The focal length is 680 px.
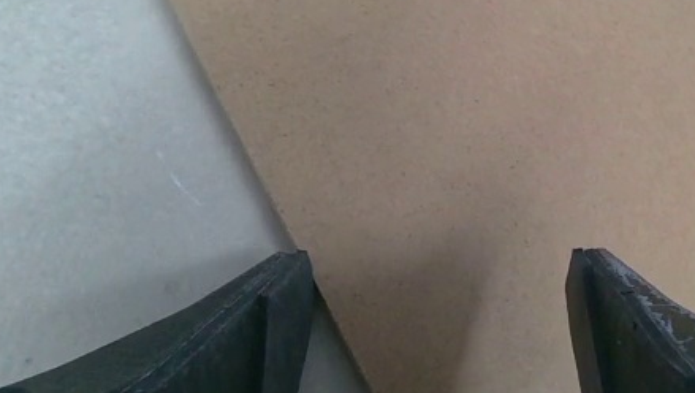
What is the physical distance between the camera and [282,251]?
0.154 metres

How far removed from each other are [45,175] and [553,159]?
0.382 feet

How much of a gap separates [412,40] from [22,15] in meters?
0.084

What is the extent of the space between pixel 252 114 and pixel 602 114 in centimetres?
9.7

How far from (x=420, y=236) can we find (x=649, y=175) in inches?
2.96

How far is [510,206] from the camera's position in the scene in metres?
0.168

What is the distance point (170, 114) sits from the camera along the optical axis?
0.505ft

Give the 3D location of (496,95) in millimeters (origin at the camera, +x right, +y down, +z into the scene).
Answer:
(39, -26, 175)

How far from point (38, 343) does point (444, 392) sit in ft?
0.262

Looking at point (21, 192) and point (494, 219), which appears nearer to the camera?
point (21, 192)

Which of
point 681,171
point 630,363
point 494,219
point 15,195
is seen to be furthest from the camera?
point 681,171

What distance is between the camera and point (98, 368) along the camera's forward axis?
0.298ft

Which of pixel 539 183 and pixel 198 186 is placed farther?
pixel 539 183

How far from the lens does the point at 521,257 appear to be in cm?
16.6

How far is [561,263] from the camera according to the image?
169mm

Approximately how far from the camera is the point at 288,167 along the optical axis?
0.509 ft

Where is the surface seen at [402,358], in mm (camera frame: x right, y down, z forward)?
(13, 35, 152)

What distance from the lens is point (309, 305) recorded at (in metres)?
0.149

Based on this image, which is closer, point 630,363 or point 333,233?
point 630,363

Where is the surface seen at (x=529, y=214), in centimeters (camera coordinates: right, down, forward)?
(4.6, 0.5, 16.9)

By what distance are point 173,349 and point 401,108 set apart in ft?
0.291

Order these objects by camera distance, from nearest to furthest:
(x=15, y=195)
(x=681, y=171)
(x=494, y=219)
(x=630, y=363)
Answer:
(x=630, y=363), (x=15, y=195), (x=494, y=219), (x=681, y=171)

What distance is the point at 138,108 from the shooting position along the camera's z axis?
0.153 m
